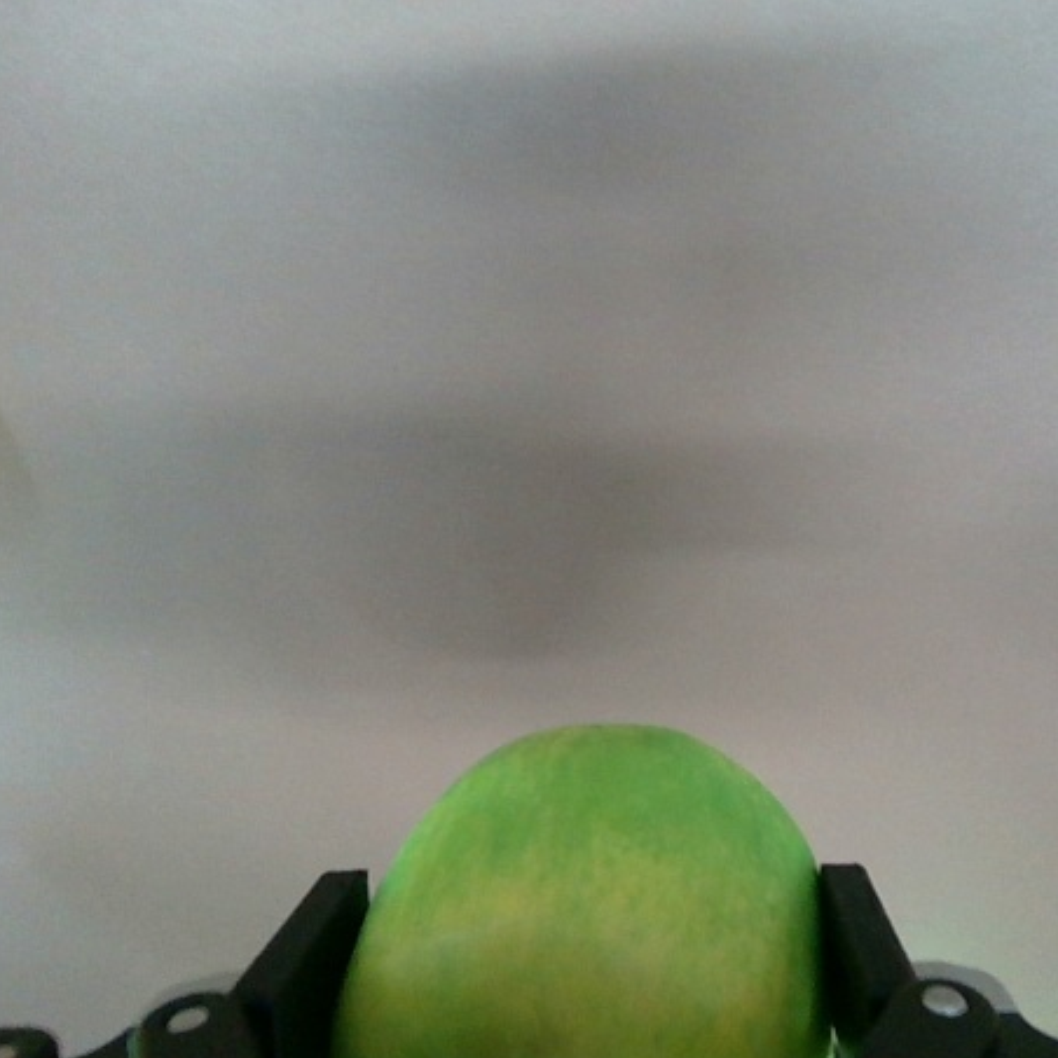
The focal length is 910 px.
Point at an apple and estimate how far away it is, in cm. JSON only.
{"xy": [588, 946], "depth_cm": 11.6}
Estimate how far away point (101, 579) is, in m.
0.384
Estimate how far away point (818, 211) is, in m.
0.248
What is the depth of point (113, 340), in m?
0.315
